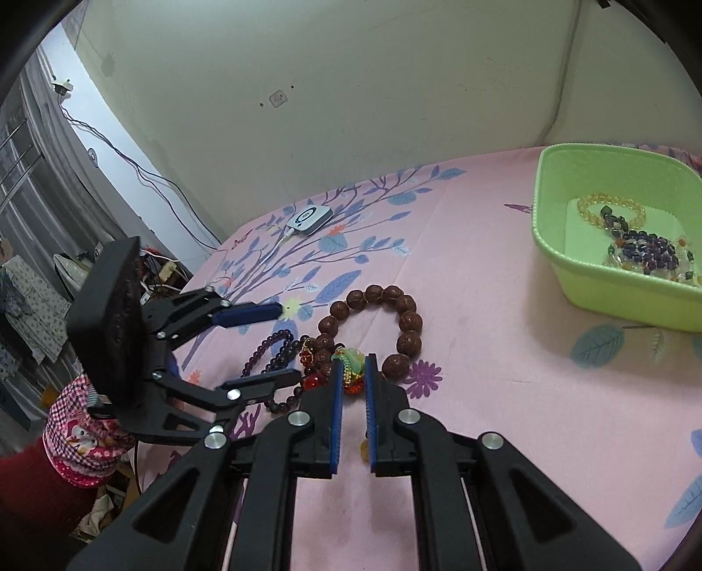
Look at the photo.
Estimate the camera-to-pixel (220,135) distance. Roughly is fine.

18 inches

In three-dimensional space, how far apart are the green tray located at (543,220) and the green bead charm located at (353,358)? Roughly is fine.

6 inches

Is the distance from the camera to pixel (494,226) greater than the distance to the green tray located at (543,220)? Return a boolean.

True

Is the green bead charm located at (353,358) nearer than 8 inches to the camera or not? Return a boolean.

True

